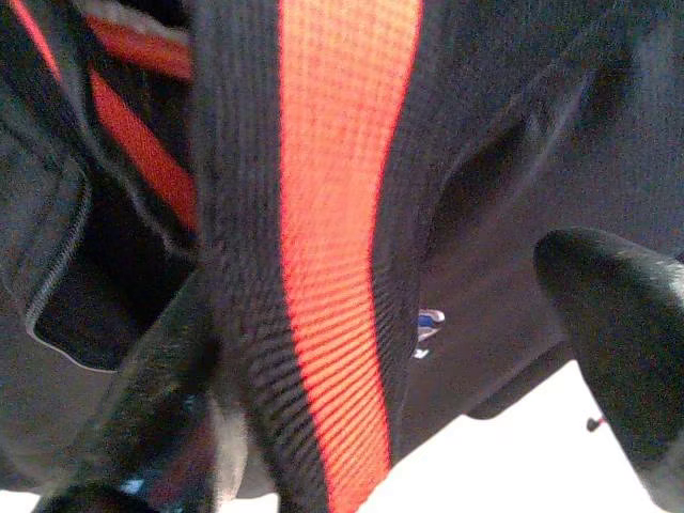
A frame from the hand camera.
Q: Kindly provide the distance between the surface at <552, 264> and the surface at <600, 356>. Roughly is fine. Tell me briefly.
A: Just about 2 centimetres.
Q: Roughly how much farther back than the surface at <370, 386> is the surface at <540, 242>? Roughly is fine. Answer in a sentence.
A: It's 3 centimetres farther away.
Q: What is the Euclidean distance between the surface at <370, 386> and the surface at <637, 312>? Roughly is fine. Tell me briefly.
A: Approximately 4 centimetres.
Q: How far apart are the surface at <668, 366> and the surface at <557, 266> in real space, point to point? Roughly is fine. Answer in a sentence.
A: It's about 3 centimetres.
Q: ok so the surface at <668, 366> and the surface at <552, 264>, which one is further away from the camera in this shot
Answer in a sentence.
A: The surface at <552, 264> is more distant.
Q: What depth does the camera see the surface at <557, 266> at? Roughly is fine. Tell me briefly.
A: 9 centimetres or so.
Q: Please report the distance between the lens and the surface at <637, 312>. Roughly is fine. Tell me briefly.
A: Maybe 7 centimetres.
